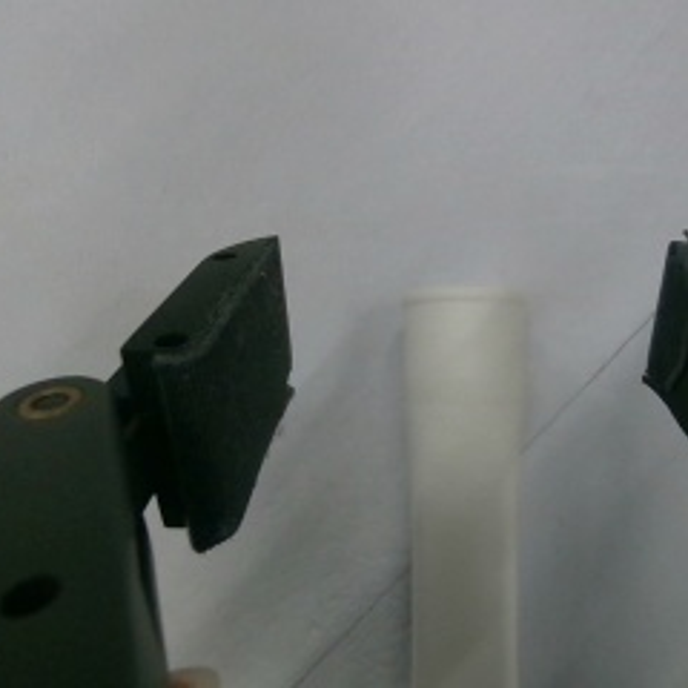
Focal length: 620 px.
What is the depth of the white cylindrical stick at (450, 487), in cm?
11.4
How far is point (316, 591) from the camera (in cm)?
13.5
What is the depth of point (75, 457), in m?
0.066
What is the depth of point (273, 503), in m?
0.137
